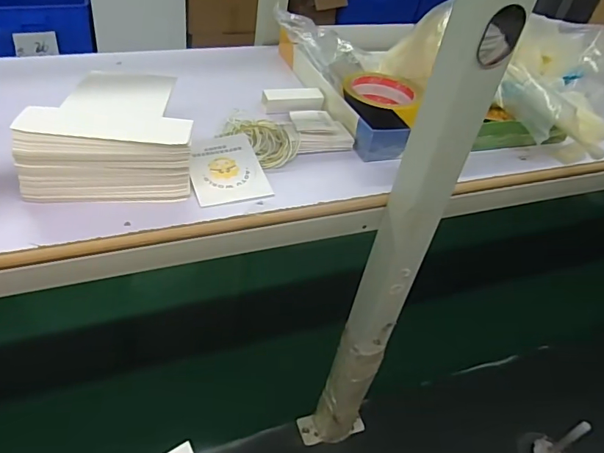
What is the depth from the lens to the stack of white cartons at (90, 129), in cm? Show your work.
Opposite edges: (11, 133), (191, 133)
Actual size across the view: about 17.1 cm
Size in pixels = 191 - 11 = 180 px
Focal length: about 460 px
Depth = focal length * actual size / size in pixels = 460 * 17.1 / 180 = 43.7 cm
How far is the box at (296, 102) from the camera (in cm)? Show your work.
Opposite edges: (262, 102), (324, 99)
Actual size across the view: about 7.6 cm
Size in pixels = sqrt((324 - 262)^2 + (102 - 99)^2) = 62 px
Depth = focal length * actual size / size in pixels = 460 * 7.6 / 62 = 56.4 cm
